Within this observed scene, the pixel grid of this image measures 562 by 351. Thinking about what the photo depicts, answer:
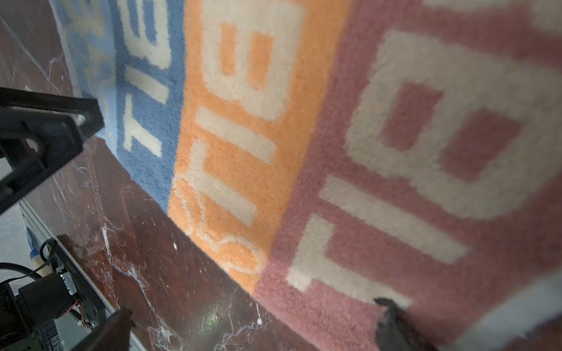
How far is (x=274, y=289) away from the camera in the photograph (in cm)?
12.4

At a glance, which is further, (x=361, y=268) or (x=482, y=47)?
(x=361, y=268)

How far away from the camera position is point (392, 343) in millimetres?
87

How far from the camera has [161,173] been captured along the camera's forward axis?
14.4cm

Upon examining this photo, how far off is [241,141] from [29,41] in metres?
0.318

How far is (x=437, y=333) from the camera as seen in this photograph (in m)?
0.090

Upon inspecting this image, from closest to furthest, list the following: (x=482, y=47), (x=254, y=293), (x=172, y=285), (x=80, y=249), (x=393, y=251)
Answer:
(x=482, y=47)
(x=393, y=251)
(x=254, y=293)
(x=172, y=285)
(x=80, y=249)

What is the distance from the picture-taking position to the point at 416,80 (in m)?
0.070

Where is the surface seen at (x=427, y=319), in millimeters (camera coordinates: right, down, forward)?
(49, 46, 90)

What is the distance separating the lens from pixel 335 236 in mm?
97

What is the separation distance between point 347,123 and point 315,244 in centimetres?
4.7

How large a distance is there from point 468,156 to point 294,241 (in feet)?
0.213

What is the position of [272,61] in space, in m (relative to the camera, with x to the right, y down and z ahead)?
(-0.003, -0.036, 0.084)

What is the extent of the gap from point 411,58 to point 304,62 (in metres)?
0.029

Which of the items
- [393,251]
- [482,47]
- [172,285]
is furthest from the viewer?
[172,285]

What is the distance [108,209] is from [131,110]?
0.474 ft

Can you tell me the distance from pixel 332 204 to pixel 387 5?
0.057m

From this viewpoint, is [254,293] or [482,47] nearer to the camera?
[482,47]

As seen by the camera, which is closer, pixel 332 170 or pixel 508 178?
pixel 508 178

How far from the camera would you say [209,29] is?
0.091 meters

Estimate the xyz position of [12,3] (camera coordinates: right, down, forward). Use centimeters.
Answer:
(-29.6, -17.8, 24.0)

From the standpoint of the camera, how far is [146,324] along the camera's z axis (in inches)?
9.97

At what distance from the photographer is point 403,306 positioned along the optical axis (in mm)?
92
